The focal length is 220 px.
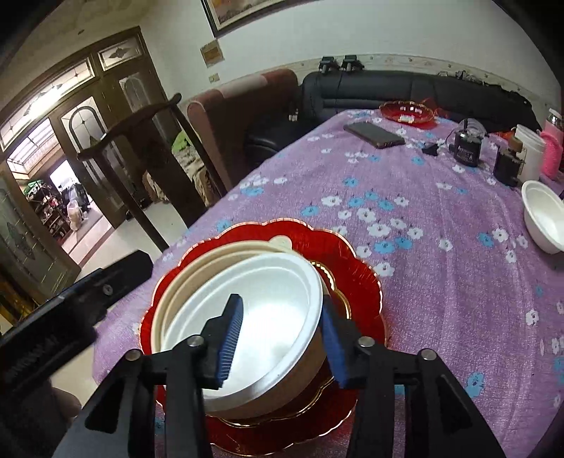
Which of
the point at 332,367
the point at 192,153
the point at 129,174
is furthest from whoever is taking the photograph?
the point at 129,174

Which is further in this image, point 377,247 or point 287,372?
point 377,247

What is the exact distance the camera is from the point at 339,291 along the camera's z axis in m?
0.165

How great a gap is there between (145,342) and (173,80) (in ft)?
11.074

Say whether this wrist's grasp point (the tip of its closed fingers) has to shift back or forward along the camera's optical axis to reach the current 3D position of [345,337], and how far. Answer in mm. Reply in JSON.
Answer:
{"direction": "back", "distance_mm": 48}

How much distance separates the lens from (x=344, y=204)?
0.278 meters

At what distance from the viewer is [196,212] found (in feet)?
2.534

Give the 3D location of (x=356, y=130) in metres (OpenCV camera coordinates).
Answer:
(0.186, -0.266, 0.439)

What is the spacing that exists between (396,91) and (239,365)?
5.055ft

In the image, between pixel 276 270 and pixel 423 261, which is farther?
pixel 423 261

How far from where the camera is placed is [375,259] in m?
0.209

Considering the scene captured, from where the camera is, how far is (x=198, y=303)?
176 millimetres

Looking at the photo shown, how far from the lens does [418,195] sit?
0.835ft

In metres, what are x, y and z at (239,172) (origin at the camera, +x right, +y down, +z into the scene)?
(-0.263, -0.478, 1.403)

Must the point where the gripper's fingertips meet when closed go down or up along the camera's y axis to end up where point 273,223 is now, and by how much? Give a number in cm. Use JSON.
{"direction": "up", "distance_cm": 5.6}

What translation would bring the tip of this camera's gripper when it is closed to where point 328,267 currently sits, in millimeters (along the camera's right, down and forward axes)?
(41, -16, 52)

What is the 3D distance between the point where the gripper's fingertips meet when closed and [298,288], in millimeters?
20

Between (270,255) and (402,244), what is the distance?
149mm

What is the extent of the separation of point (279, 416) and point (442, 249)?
224mm

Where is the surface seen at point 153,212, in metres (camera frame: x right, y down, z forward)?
(-1.461, -0.352, 2.215)

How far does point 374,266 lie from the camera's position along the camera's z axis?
202 mm

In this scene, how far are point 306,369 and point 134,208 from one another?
0.676 m

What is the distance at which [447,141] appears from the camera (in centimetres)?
33.2

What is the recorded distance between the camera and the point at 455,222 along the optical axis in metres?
0.208

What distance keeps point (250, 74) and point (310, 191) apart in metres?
2.116

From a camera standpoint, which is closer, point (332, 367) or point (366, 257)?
point (332, 367)

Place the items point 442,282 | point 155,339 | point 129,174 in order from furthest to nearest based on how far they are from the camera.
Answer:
point 129,174
point 442,282
point 155,339
